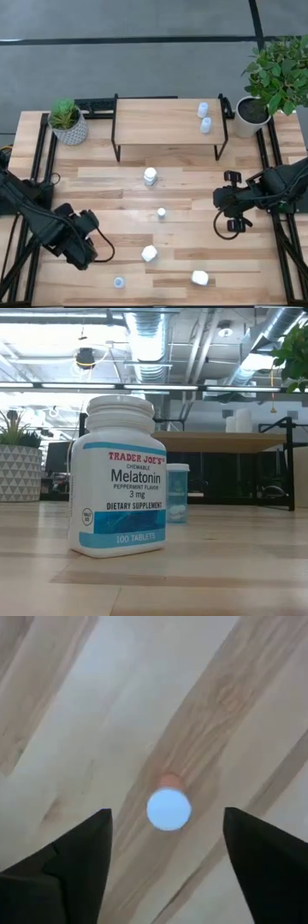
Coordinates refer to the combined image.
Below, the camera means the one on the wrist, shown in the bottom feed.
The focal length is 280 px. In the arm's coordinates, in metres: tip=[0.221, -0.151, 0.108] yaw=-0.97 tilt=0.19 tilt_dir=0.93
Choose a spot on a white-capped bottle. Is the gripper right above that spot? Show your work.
White-capped bottle: pixel (168, 807)
Going straight down, the gripper lands at: (165, 787)
Gap right in the image: about 0.003 m
Gap up in the image: about -0.012 m
Image right, in the arm's axes = (cos(yaw), sin(yaw)) = (cos(-0.97), sin(-0.97)) = (0.565, -0.825)
Image up, in the arm's axes = (-sin(yaw), cos(yaw)) = (0.825, 0.565)
Move = gap right * image right + gap up * image up = 0.003 * (0.565, -0.825) + (-0.012) * (0.825, 0.565) = (-0.008, -0.009) m
Target = tip + move = (0.221, -0.151) + (-0.008, -0.009) = (0.213, -0.160) m
Length of the move = sqrt((-0.008)^2 + (-0.009)^2) = 0.012 m
Lined up (within 0.02 m)? 0.012 < 0.02, so yes
